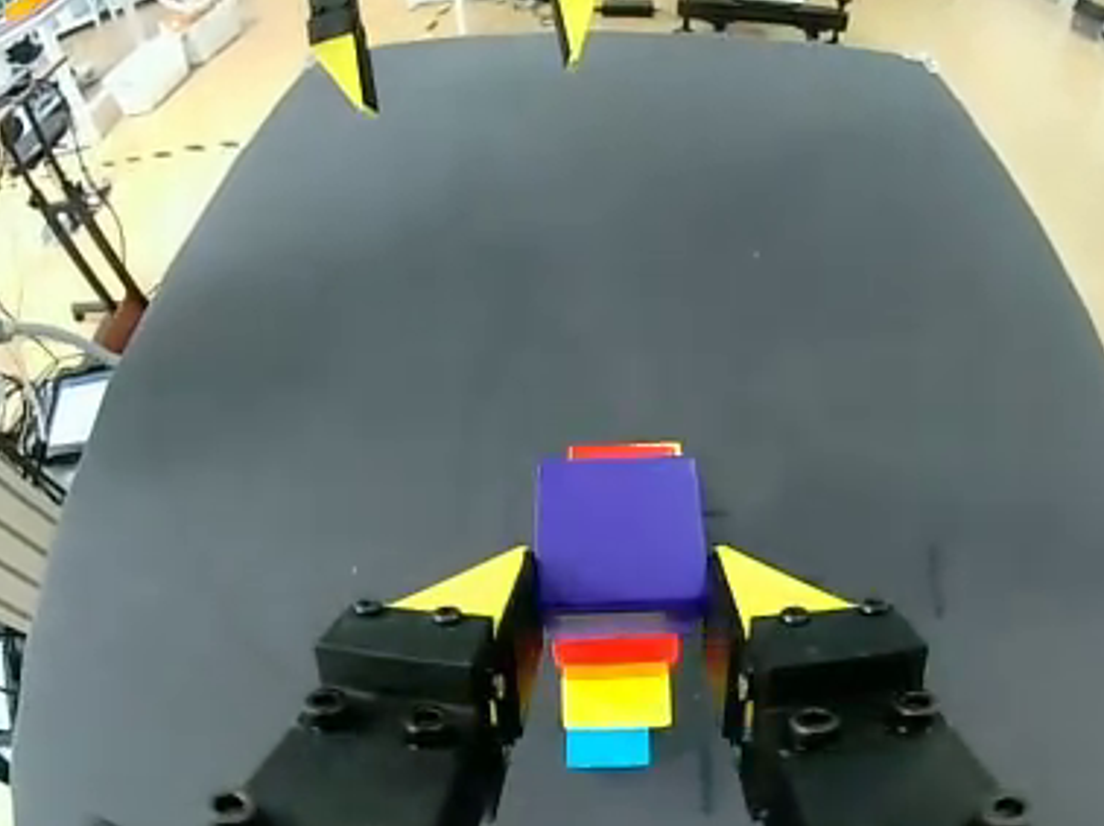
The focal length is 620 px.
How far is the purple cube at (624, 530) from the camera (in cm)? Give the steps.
Physical size ≈ 2.9 cm
Endpoints: (536, 528), (705, 532)
Size in pixels = √((705 − 536)² + (532 − 528)²) = 169 px
Distance = focal length × physical size ÷ size in pixels = 620 × 2.9 ÷ 169 = 10.6 cm
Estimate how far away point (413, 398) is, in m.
0.310
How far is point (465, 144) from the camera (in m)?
0.448
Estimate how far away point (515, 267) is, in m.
0.369
